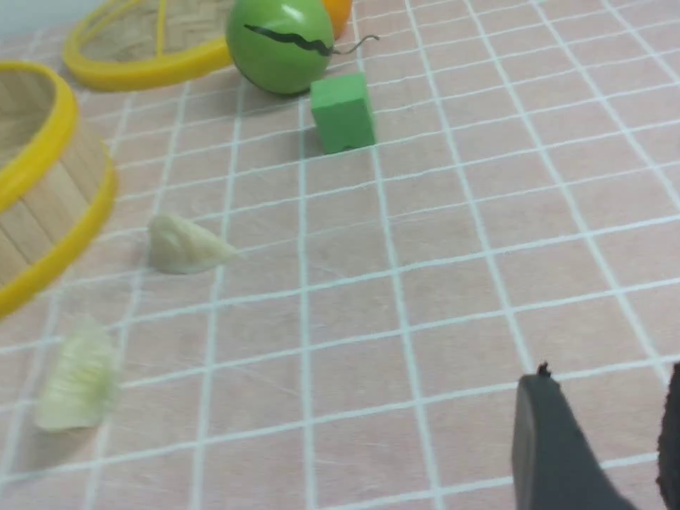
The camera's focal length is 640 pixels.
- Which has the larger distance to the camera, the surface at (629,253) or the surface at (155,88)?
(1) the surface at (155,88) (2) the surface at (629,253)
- 1
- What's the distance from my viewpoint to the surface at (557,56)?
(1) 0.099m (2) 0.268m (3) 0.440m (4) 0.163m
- 3
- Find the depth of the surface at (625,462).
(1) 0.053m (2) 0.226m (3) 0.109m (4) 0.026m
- 2
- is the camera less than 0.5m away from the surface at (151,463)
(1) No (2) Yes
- 2
